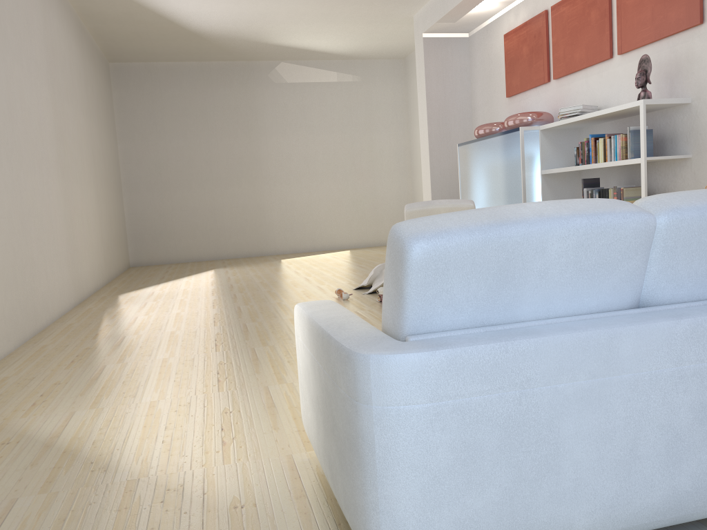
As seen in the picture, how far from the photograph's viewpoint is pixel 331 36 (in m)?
9.94

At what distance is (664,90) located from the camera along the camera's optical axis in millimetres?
5309

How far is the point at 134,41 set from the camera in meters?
9.43

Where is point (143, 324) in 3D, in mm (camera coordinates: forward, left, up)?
(5055, 1736, -493)

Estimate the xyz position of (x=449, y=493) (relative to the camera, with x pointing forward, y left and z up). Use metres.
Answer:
(1.30, -0.21, -0.49)

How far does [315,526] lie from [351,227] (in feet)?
33.8

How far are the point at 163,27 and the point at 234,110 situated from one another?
8.20 feet

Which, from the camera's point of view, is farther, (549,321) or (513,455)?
(549,321)

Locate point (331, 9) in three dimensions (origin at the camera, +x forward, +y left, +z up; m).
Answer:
(8.53, 0.30, 3.56)

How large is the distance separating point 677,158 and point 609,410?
14.4 feet

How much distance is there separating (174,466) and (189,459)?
0.22 feet

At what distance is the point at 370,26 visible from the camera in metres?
9.50

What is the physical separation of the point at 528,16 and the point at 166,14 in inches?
187

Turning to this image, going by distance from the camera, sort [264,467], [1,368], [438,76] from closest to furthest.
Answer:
[264,467], [1,368], [438,76]

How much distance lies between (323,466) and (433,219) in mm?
807

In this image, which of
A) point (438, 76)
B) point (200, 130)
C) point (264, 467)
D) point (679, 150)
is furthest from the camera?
point (200, 130)

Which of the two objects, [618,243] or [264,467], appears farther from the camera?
[264,467]

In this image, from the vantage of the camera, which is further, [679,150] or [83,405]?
[679,150]

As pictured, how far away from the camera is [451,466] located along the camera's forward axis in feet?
4.27

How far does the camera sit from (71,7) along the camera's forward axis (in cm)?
765

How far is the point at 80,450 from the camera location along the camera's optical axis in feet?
7.78

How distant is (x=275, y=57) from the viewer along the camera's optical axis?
11055mm

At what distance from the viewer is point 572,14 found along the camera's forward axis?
21.1 feet
